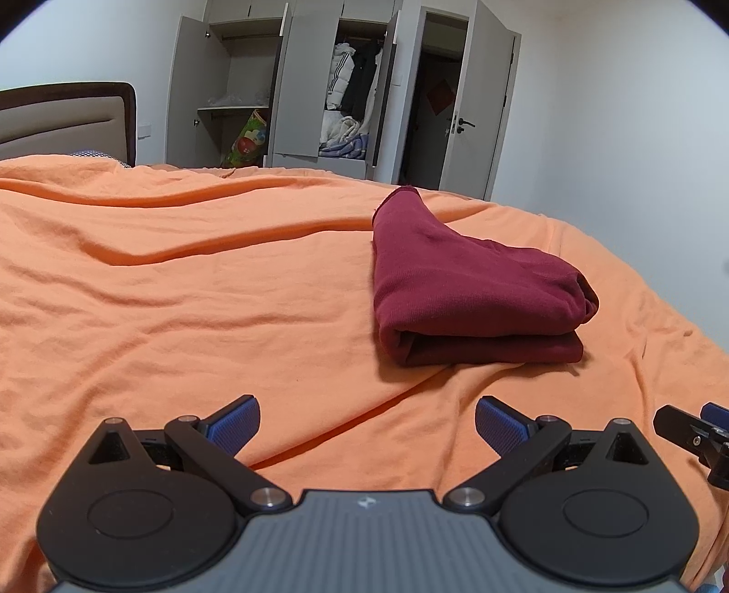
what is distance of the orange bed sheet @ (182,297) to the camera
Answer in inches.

I'd say 11.5 inches.

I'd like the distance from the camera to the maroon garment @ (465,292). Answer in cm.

Its depth is about 24.5 centimetres.

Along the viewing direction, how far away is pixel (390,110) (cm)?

Maybe 254.3 centimetres.

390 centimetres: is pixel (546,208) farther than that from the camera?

no

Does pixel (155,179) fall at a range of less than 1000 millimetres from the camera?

yes

